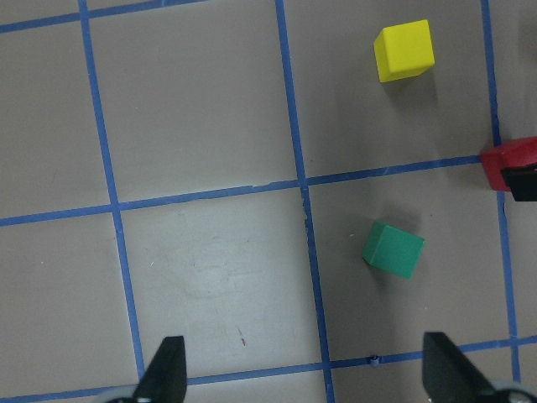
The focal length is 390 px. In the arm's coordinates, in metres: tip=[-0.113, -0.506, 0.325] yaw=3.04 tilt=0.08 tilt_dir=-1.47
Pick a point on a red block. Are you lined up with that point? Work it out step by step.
Red block: at (517, 153)
Going straight down, the gripper lands at: (287, 240)
Error right in the image ≈ 0.253 m
Error up in the image ≈ 0.100 m
Image right, in the arm's axes = (cos(yaw), sin(yaw)) = (cos(3.04), sin(3.04)) = (-0.995, 0.101)
Image up, in the arm's axes = (-sin(yaw), cos(yaw)) = (-0.101, -0.995)
Move = error right · image right + error up · image up = 0.253 · (-0.995, 0.101) + 0.100 · (-0.101, -0.995) = (-0.262, -0.074) m
New position = tip + move = (-0.113, -0.506) + (-0.262, -0.074) = (-0.375, -0.580) m
Distance to move = √((-0.262)² + (-0.074)²) = 0.272 m
Lined up (within 0.02 m)? 0.272 ≥ 0.02, so no
